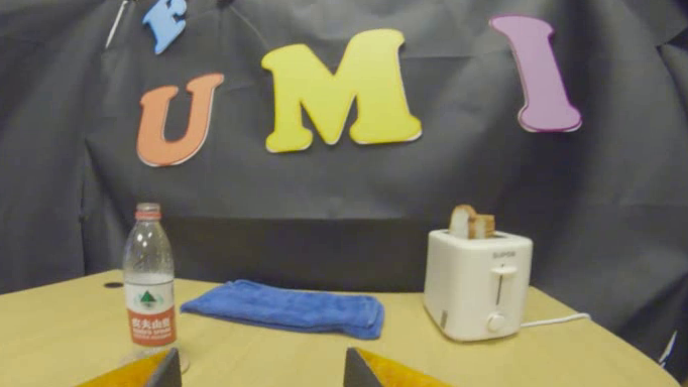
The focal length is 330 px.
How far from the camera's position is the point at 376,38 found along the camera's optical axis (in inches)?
25.91

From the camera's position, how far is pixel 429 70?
0.619 meters

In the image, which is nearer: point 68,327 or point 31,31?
point 68,327

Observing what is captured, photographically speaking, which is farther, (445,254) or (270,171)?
(270,171)

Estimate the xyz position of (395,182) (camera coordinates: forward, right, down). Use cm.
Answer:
(63.8, 10.5, -2.4)

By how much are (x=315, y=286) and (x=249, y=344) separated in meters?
0.293

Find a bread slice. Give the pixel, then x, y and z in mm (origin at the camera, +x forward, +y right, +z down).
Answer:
(462, 222), at (511, 200, 50)

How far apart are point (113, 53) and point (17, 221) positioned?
794 millimetres

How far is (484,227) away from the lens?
47.2 centimetres

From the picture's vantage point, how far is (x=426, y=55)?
622 mm

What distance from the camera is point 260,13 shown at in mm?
754

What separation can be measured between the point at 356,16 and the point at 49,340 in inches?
37.95

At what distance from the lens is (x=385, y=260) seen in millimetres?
647

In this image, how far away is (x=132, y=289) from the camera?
28.3cm

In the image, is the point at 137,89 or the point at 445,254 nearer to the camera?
the point at 445,254

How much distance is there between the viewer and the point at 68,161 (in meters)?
0.763

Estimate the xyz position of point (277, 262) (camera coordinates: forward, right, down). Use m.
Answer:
(0.693, -0.145, 0.176)

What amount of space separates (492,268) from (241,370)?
1.144 feet
